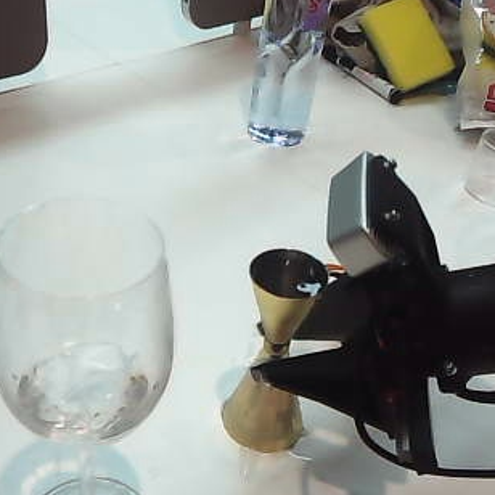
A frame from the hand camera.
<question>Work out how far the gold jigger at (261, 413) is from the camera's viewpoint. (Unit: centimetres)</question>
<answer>around 44.7 cm</answer>
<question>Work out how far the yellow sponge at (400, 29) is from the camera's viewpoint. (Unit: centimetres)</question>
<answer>around 84.5 cm</answer>
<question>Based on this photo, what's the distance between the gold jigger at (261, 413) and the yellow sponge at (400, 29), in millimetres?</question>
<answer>around 580 mm</answer>
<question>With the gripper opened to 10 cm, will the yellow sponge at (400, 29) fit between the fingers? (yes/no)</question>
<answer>yes</answer>
